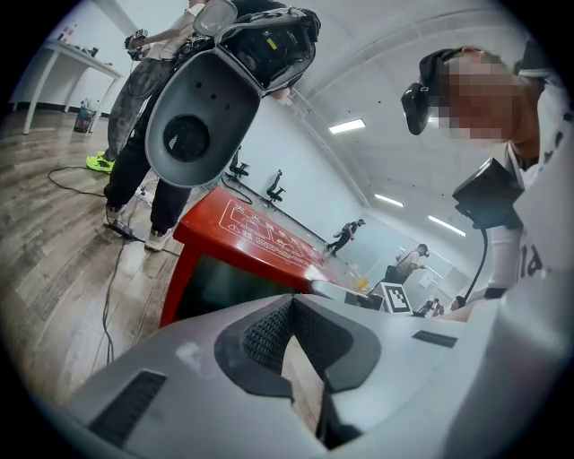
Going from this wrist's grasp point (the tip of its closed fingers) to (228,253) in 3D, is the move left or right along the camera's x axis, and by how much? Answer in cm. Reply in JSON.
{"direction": "left", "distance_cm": 8.2}

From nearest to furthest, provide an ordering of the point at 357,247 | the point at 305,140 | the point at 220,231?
the point at 220,231 → the point at 305,140 → the point at 357,247

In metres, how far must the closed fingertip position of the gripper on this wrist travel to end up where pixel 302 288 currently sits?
0.11

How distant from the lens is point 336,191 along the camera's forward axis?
537.6 cm

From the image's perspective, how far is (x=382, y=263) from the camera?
4.44 m

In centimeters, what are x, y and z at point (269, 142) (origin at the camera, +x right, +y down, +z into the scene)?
(-65.5, -268.6, 380.2)

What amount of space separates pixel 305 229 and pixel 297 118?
13.090 feet

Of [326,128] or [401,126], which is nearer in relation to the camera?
[401,126]

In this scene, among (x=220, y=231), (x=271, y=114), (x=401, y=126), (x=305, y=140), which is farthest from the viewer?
(x=305, y=140)

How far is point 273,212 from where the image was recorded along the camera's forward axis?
12.704 feet

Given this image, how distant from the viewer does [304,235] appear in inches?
165.04

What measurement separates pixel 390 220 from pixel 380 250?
4.418 ft

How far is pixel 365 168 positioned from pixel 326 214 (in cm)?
256.4

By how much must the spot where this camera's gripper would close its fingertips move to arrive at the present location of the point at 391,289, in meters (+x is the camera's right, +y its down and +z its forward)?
(0.183, 0.061, 0.101)

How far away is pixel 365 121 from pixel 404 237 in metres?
4.19

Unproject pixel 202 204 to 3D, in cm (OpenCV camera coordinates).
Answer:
(-13.1, -3.6, 18.0)

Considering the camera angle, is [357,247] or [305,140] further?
[357,247]

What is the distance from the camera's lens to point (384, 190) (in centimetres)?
528.3

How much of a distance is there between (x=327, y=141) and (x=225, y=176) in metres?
3.36

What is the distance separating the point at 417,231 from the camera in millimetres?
3940

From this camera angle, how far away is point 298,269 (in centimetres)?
22.9

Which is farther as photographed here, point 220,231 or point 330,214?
point 330,214

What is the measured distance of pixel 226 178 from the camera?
338.2cm

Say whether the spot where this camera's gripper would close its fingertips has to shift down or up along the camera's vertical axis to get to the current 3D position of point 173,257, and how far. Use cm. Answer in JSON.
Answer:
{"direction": "down", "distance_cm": 10.8}

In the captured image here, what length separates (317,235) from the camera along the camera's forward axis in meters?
6.04

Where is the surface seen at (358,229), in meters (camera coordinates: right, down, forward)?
(3.087, 0.004, 5.828)

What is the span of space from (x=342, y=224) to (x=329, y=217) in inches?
35.96
